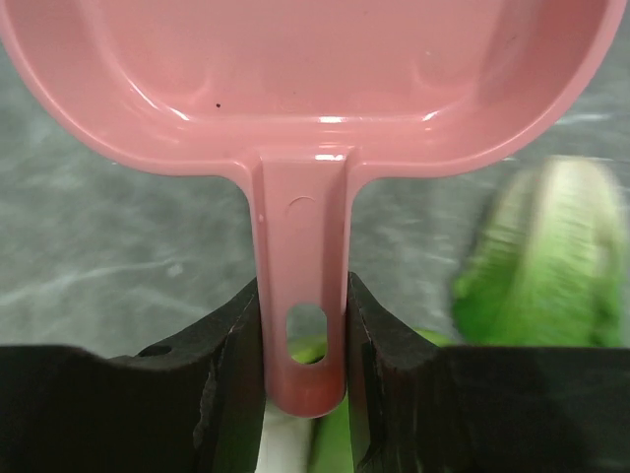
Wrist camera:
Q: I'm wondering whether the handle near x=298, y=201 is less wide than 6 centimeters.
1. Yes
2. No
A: 1. Yes
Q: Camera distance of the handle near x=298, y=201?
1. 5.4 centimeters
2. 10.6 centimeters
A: 2. 10.6 centimeters
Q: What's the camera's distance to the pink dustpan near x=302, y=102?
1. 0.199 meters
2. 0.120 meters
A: 2. 0.120 meters
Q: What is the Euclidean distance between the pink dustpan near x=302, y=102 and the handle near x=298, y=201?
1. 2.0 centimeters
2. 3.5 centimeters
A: 2. 3.5 centimeters
